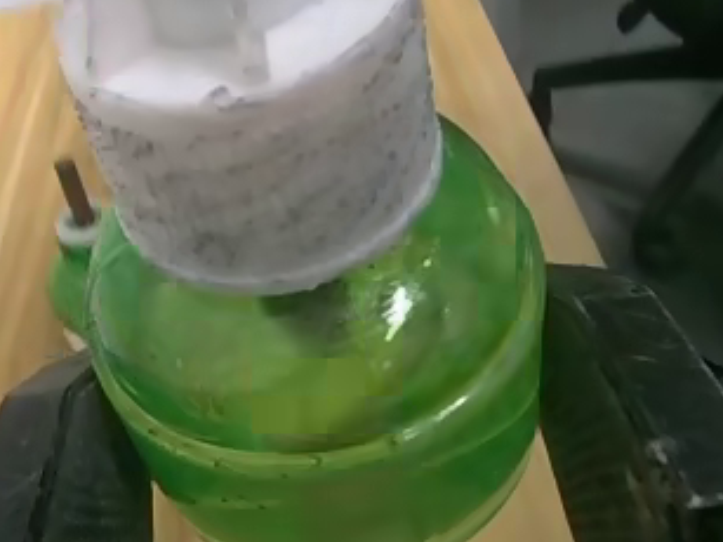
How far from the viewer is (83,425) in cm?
7.7

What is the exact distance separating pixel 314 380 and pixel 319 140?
2.1cm

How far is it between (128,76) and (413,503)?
0.04m

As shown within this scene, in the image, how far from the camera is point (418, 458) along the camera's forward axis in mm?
77

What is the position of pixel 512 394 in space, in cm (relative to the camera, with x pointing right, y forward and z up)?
(1.3, 8.1, -1.1)

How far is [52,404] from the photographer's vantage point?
77 mm

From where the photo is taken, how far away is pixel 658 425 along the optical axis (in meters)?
0.07

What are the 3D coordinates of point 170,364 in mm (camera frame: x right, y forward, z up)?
(-16, 75, -8)

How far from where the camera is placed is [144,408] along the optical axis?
0.253 feet

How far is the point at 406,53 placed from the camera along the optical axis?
0.06 metres

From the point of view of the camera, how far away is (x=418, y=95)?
6.6cm

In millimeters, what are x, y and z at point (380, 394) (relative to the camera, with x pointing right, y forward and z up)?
(1, 74, -10)

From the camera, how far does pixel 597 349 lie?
0.255 ft

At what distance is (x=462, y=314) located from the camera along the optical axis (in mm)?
77

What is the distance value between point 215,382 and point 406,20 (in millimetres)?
31

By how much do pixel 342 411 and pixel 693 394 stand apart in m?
0.03
